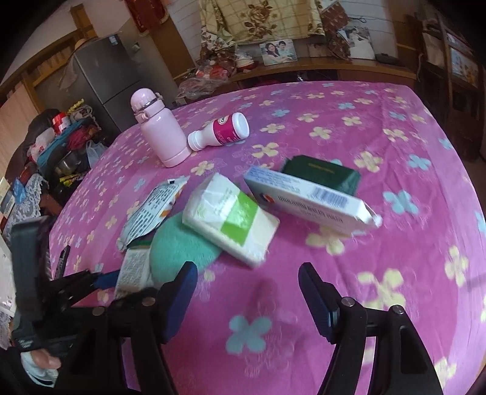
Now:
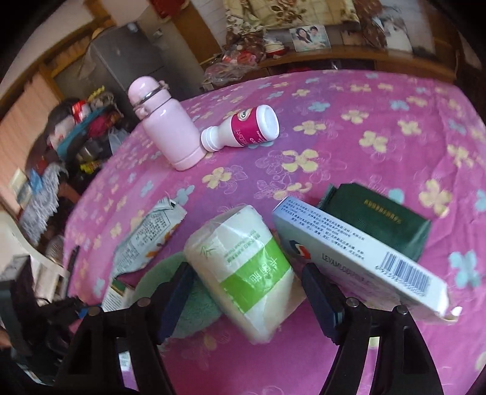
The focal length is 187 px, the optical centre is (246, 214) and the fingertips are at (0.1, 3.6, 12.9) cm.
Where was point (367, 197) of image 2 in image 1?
[310, 161]
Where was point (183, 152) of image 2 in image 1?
[174, 151]
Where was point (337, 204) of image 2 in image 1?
[290, 169]
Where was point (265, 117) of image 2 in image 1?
[238, 121]
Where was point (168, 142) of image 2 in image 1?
[162, 142]
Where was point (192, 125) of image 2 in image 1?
[180, 129]
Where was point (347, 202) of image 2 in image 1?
[297, 167]
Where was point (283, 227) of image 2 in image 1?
[252, 185]
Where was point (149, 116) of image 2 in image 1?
[148, 121]
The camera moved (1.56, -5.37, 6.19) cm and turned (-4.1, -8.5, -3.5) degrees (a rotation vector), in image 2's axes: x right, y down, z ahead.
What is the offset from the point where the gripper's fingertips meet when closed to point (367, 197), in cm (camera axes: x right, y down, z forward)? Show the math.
In image 1: (310, 161)
Lens distortion: noticeable, but triangulation still works here
Corrected for the turn = (310, 161) rotated by (4.1, 8.5, 3.5) degrees = (349, 147)
Disparity in y = 147 - 197 = -50 px
Pixels from centre = 147 - 214 = -67 px
Depth = (focal length × move down - pixels from centre × move ahead) / disparity = (187 × (-5.37) - (-67) × 6.19) / (-50) = (-1004.19 - (-414.73)) / (-50) = -589.46 / (-50) = 11.8 cm
Right of the camera ≈ 9.0 cm
Down from the camera ≈ -1.3 cm
From the fingertips = (right, down, depth) - fingertips = (9.0, -1.3, 11.8) - (0.1, 3.6, 12.9) = (8.9, -4.9, -1.1) cm
Between the fingers? no
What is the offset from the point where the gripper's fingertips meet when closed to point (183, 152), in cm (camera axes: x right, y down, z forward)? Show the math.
In image 1: (174, 151)
Lens distortion: too large to triangulate
Depth by eye ≈ 26.0 cm
Right of the camera ≈ -9.4 cm
Down from the camera ≈ -9.3 cm
From the fingertips = (right, down, depth) - fingertips = (-9.4, -9.3, 26.0) - (0.1, 3.6, 12.9) = (-9.5, -12.9, 13.1) cm
Between the fingers? no
